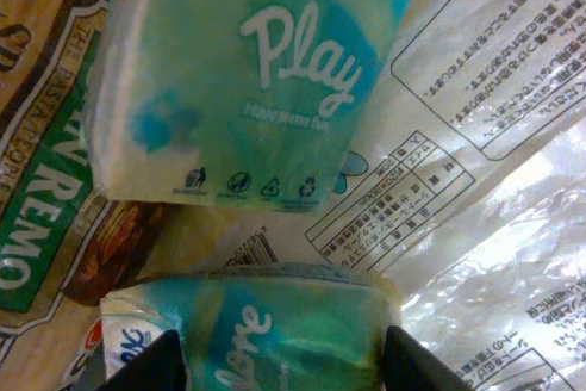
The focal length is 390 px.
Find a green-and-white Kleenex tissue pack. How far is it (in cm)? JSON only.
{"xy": [282, 348], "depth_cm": 8.1}
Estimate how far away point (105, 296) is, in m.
0.107
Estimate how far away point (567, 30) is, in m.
0.082
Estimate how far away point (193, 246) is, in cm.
11.6
